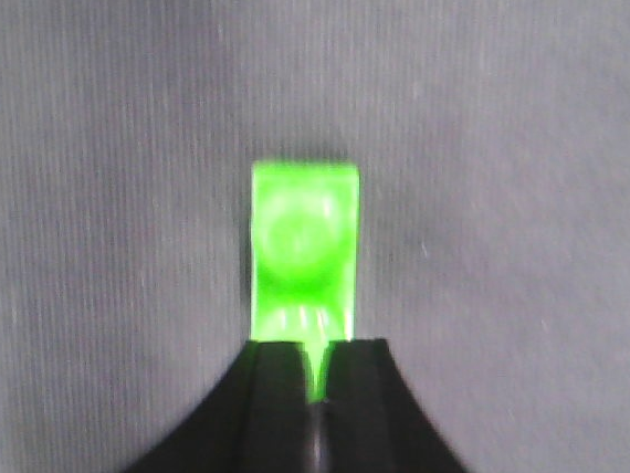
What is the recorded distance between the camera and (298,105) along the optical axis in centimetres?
18.6

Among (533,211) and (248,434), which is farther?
(533,211)

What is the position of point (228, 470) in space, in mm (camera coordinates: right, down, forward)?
(-11, 30, 71)

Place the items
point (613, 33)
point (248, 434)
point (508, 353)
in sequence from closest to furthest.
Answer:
point (248, 434), point (613, 33), point (508, 353)

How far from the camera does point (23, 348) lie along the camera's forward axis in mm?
210

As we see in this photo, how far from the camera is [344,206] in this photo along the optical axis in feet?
0.511

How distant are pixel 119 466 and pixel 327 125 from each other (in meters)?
0.144

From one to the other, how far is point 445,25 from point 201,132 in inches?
3.52

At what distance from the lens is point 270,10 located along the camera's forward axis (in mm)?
181

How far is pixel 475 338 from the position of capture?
7.80 inches

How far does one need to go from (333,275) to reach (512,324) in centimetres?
7.8

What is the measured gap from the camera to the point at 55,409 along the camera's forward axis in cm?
21.4

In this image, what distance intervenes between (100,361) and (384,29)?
159 millimetres

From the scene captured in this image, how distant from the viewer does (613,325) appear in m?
0.193

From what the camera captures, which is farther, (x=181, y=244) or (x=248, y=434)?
(x=181, y=244)

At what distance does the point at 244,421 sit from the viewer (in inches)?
3.24

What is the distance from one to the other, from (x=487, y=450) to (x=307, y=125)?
135 millimetres

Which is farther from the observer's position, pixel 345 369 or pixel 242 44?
pixel 242 44

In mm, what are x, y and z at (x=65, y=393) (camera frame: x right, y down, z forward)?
(-96, 61, 213)

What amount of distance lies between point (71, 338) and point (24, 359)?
0.021 m

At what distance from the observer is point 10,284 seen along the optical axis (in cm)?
20.6

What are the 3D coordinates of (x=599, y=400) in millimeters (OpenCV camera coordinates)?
(101, 58, 198)

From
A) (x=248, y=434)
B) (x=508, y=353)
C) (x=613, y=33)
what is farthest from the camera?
(x=508, y=353)
